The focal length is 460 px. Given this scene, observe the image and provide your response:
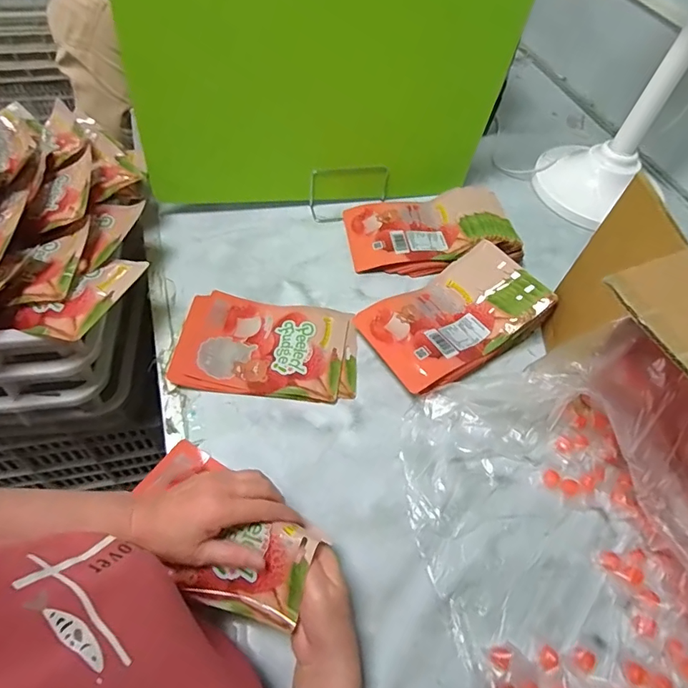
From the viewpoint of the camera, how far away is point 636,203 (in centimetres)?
55.2

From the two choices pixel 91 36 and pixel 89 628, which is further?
pixel 91 36

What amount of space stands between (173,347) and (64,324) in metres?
0.155

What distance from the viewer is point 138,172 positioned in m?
0.725

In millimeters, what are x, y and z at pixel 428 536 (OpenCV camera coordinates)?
(101, 232, 551)

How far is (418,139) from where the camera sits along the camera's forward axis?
2.748 feet

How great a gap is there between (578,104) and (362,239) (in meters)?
0.855

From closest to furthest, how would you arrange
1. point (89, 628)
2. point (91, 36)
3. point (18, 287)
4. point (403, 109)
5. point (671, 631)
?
point (89, 628) → point (671, 631) → point (18, 287) → point (403, 109) → point (91, 36)

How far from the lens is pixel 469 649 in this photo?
490 mm

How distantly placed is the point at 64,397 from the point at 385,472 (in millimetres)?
458

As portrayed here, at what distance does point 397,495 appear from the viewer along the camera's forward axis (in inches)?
22.66

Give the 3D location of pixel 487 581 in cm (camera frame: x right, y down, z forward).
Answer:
(16.6, 27.5, 52.9)

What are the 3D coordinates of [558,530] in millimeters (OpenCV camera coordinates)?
(267, 233, 570)

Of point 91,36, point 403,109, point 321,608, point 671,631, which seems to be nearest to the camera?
point 321,608

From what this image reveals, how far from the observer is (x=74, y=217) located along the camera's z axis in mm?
631

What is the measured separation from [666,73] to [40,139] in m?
1.068

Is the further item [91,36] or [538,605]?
[91,36]

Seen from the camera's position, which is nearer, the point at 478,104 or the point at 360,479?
the point at 360,479

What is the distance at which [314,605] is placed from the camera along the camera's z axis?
41.0 cm

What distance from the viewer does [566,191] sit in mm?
972

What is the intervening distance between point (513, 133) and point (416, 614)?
1.107 meters

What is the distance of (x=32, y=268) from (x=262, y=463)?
15.21 inches

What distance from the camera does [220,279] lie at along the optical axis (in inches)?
29.64
